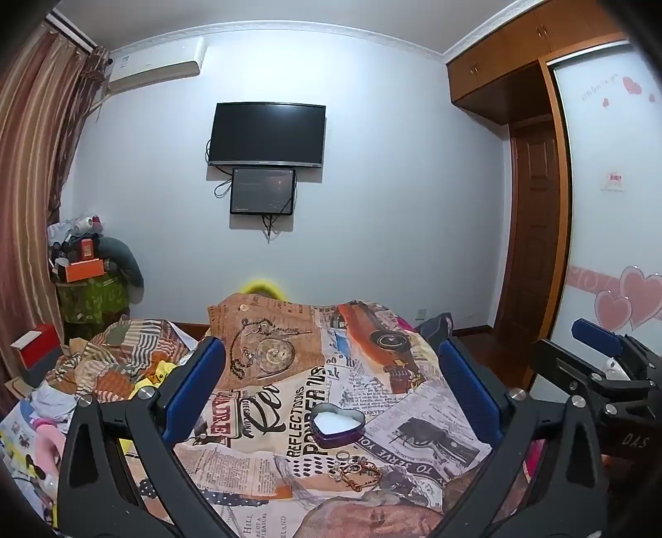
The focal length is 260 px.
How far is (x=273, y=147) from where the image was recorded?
4.655ft

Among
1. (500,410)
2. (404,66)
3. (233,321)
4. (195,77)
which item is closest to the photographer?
(500,410)

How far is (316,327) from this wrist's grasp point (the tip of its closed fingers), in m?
0.80

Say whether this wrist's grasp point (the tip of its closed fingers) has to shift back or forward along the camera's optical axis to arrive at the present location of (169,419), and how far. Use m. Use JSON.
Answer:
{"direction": "back", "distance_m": 0.073}

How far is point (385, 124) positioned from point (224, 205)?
124.0 centimetres

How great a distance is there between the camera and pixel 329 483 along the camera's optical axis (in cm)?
25.8

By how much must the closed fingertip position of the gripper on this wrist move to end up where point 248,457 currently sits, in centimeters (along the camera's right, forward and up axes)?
(-13.1, 17.1, -26.5)

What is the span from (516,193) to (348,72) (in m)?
1.72

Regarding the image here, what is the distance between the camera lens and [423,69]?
1.54m

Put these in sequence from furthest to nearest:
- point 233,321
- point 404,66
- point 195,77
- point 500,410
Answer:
point 404,66, point 195,77, point 233,321, point 500,410

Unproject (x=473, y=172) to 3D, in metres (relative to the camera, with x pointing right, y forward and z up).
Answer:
(1.184, 1.787, 0.789)

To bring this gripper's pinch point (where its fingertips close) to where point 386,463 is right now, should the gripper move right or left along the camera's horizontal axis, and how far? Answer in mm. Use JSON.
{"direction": "right", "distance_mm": 85}

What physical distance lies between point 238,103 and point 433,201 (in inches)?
60.86

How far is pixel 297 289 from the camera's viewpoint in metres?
1.69

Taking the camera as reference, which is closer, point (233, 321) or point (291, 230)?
point (233, 321)

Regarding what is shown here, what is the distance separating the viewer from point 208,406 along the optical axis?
410 millimetres

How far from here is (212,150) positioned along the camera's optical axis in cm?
134.0

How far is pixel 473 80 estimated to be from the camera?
1.29 meters

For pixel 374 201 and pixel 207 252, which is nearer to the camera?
pixel 207 252

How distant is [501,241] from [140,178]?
2.99 m

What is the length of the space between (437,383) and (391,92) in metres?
1.89

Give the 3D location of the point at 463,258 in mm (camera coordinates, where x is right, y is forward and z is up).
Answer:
(1096, 1912, 72)

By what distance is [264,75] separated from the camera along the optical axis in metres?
1.36

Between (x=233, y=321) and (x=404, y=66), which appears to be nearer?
(x=233, y=321)

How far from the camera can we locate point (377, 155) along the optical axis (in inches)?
63.83

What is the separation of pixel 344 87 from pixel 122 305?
2.19 metres

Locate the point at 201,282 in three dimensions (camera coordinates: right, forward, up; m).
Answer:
(-0.872, 1.550, -0.109)
